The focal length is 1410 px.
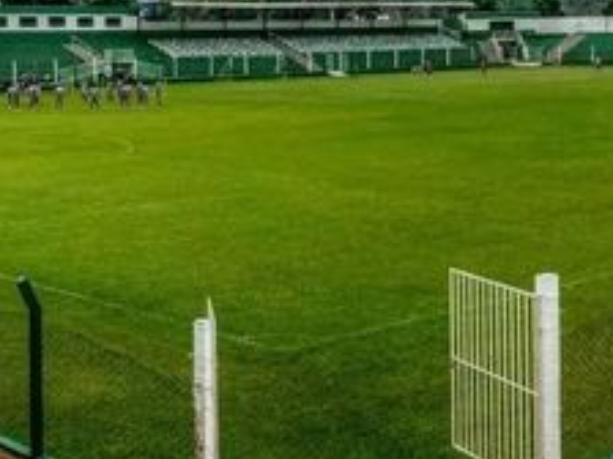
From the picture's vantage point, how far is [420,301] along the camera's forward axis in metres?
16.6

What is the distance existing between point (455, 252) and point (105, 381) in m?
8.30

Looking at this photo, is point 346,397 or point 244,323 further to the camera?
point 244,323

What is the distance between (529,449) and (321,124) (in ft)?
115

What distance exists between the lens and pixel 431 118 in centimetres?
4645

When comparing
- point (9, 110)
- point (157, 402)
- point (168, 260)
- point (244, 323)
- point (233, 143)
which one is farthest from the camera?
point (9, 110)

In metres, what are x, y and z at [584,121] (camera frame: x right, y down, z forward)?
(8.55, -3.34, 43.85)

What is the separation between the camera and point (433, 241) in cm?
2108

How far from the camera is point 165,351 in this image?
46.4ft

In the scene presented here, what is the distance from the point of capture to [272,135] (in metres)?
40.6

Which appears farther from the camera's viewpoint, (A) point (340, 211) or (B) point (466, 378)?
(A) point (340, 211)

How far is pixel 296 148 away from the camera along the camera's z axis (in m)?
36.4

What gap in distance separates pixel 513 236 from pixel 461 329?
1088 centimetres

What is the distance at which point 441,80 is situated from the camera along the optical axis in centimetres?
7383

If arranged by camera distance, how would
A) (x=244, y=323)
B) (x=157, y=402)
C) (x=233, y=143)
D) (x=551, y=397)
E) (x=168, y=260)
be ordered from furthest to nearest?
(x=233, y=143) → (x=168, y=260) → (x=244, y=323) → (x=157, y=402) → (x=551, y=397)

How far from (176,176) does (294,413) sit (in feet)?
61.9

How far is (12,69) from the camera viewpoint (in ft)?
233

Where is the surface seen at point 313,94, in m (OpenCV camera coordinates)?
(0.29, -6.02, 62.64)

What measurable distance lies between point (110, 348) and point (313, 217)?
10.4 metres

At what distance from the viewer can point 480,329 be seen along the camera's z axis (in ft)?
34.5

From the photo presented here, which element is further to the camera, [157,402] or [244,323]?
[244,323]

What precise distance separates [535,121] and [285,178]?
54.3ft

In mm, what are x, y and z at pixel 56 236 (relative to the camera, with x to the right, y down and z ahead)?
(-3950, 107, 22089)
